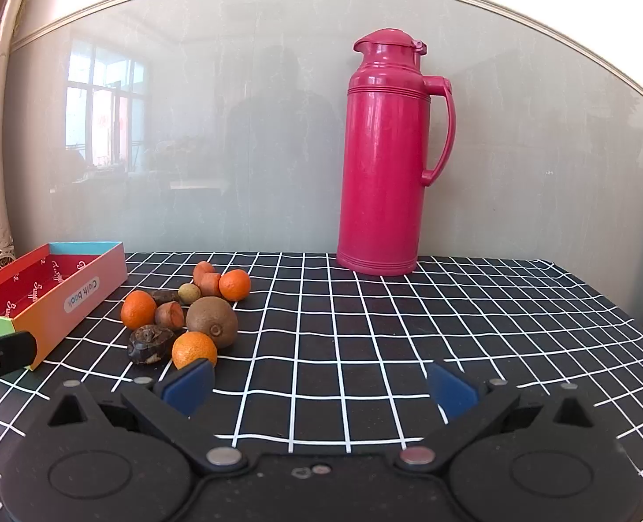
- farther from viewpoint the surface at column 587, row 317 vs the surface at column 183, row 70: The surface at column 183, row 70.
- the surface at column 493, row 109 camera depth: 527 millimeters.
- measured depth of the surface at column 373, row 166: 456 millimeters.
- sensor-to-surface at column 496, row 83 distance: 509 millimeters.
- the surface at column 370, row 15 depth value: 467 millimeters.
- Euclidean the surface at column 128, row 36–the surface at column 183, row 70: 166 millimeters.
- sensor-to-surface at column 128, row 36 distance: 448 millimeters.
